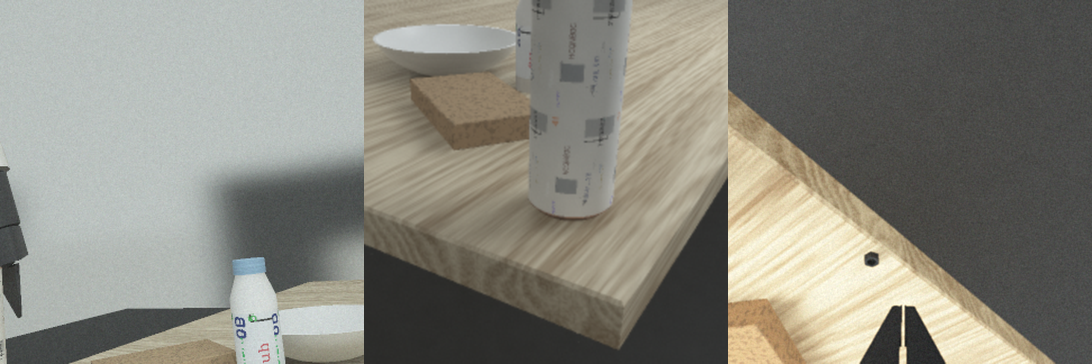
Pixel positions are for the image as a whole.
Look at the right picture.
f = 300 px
straight-line distance the point at x=916, y=46 to the nut at x=871, y=261: 0.69 m
the nut at x=871, y=261 z distance from camera: 0.20 m
nearer item, the point at x=1019, y=13 vs the point at x=826, y=326: The point at x=826, y=326
z offset the point at x=920, y=225 from the point at x=905, y=155: 0.17 m
d_depth(the point at x=755, y=34, the point at x=863, y=299): 0.48 m
estimated depth of the point at x=916, y=46: 0.76 m
